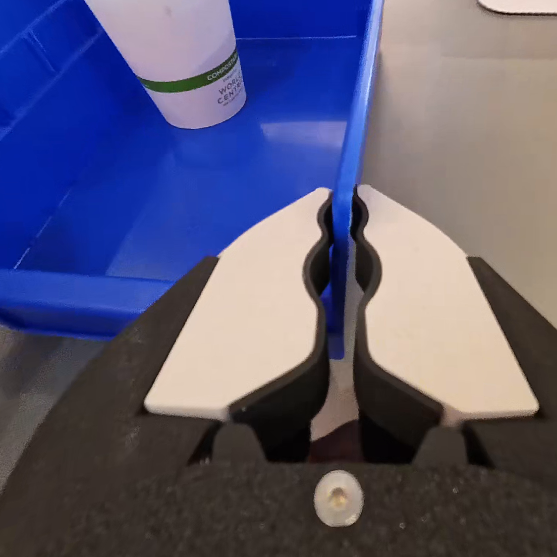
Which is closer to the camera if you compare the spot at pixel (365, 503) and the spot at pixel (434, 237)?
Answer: The spot at pixel (365, 503).
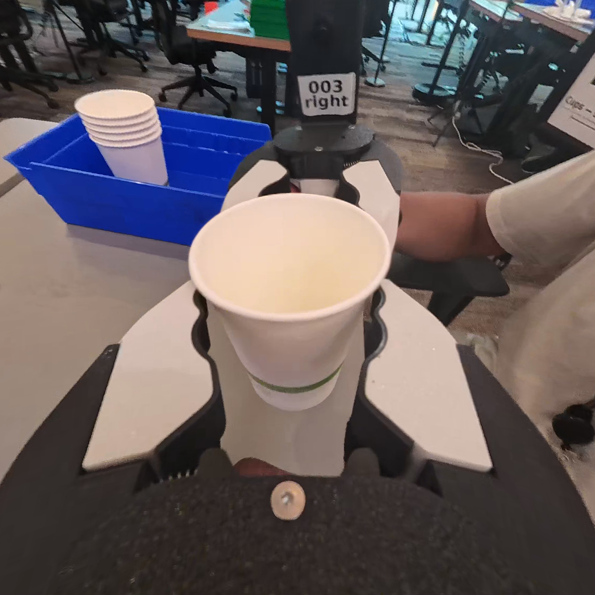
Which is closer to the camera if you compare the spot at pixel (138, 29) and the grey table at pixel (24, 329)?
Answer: The grey table at pixel (24, 329).
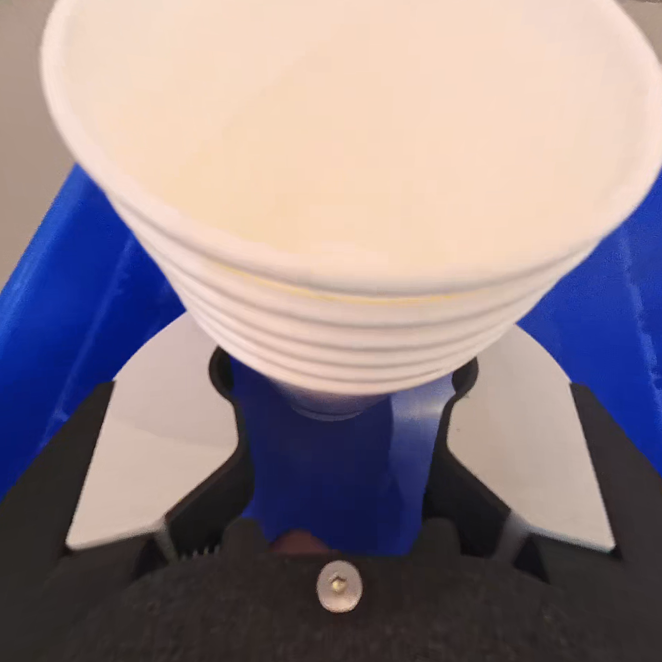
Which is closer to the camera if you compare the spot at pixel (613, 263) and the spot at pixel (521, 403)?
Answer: The spot at pixel (521, 403).
